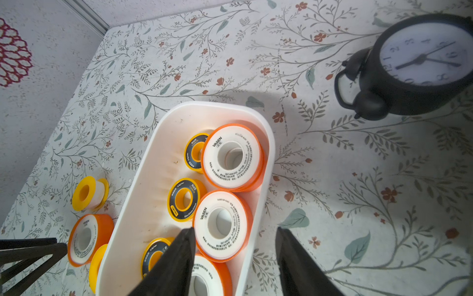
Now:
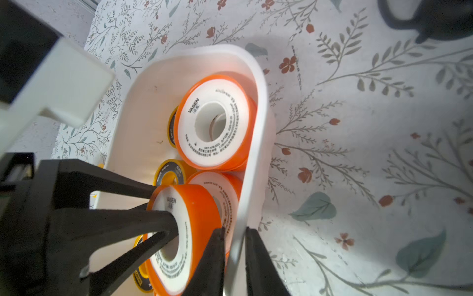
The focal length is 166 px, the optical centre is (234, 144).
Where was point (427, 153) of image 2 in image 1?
[360, 185]
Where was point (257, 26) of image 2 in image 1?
[257, 85]
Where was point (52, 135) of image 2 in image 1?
[36, 144]
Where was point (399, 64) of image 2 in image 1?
[346, 129]
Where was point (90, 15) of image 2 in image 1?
[97, 37]
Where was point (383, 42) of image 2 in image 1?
[337, 114]
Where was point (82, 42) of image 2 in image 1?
[85, 59]
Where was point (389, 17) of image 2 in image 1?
[340, 100]
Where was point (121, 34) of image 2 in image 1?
[132, 63]
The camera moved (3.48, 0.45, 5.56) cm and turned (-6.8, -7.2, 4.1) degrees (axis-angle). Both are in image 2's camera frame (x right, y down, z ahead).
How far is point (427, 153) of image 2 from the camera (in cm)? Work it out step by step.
Same point in image 1: (360, 185)
Lens distortion: small
With the camera's turn undone = (360, 185) rotated by (6.8, 7.2, -4.1) degrees = (396, 157)
Disparity in x = 396 - 427 = -31 px
Pixels from centre = 396 - 234 = 162 px
Depth = (focal length * move right - pixels from centre * move ahead) / disparity = (166 * 3.48 - 162 * 5.56) / (-31) = (577.68 - 900.72) / (-31) = -323.04 / (-31) = 10.4 cm
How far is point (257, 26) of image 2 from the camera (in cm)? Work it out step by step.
Same point in image 1: (257, 85)
Lens distortion: small, but non-square pixels can throw off triangulation
Depth ≈ 19.1 cm
